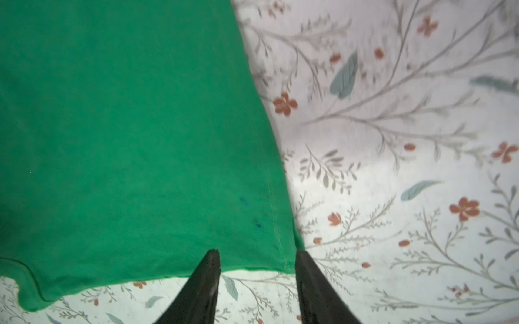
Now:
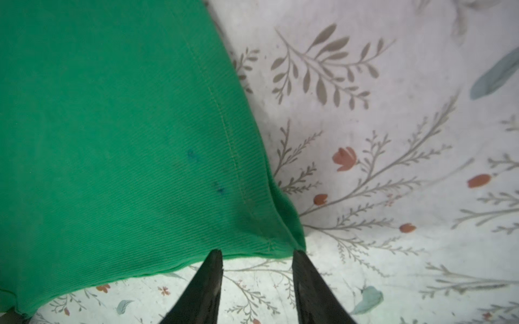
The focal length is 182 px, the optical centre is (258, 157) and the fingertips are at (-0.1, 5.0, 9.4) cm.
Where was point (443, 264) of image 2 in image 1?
[384, 290]
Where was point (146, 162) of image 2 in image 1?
[209, 198]
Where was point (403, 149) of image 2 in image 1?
[366, 219]
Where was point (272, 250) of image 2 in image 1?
[286, 268]
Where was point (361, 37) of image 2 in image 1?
[350, 159]
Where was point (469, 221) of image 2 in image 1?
[398, 265]
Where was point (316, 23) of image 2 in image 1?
[327, 147]
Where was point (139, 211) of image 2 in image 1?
[194, 230]
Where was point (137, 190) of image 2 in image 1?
[197, 215]
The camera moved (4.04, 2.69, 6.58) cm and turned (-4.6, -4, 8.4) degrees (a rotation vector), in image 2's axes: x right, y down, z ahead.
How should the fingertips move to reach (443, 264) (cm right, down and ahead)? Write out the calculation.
Match in image 1: (384, 290)
Lens distortion: small
With the camera's turn undone = (384, 290) rotated by (4.6, 4, -8.4) degrees = (414, 255)
Disparity in x = 414 - 443 = -29 px
Pixels from centre = 414 - 258 = 156 px
Depth = (focal length * move right - pixels from centre * move ahead) / disparity = (182 * 4.04 - 156 * 6.58) / (-29) = (735.28 - 1026.48) / (-29) = -291.2 / (-29) = 10.0 cm
Right of the camera ~ 10.3 cm
Down from the camera ~ 5.5 cm
Offset = (right, down, depth) - fingertips = (10.3, 5.5, 10.0) - (-0.1, 5.0, 9.4) = (10.4, 0.5, 0.6) cm
Between the fingers? no
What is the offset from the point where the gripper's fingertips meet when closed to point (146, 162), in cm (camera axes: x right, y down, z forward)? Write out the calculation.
Match in image 1: (209, 198)
Lens distortion: small
With the camera's turn undone = (209, 198) rotated by (4.6, 4, -8.4) degrees = (228, 188)
Disparity in x = 228 - 146 = 82 px
Pixels from centre = 228 - 258 = -30 px
Depth = (focal length * move right - pixels from centre * move ahead) / disparity = (182 * 4.04 - (-30) * 6.58) / 82 = (735.28 - (-197.4)) / 82 = 932.68 / 82 = 11.4 cm
Right of the camera = (x - centre x) * depth / focal length = (146 - 258) * 11.4 / 182 = -7.0 cm
Down from the camera = (y - centre y) * depth / focal length = (162 - 157) * 11.4 / 182 = 0.3 cm
Offset = (right, down, depth) - fingertips = (-7.0, 0.3, 11.4) - (-0.1, 5.0, 9.4) = (-6.9, -4.7, 2.0) cm
Between the fingers? no
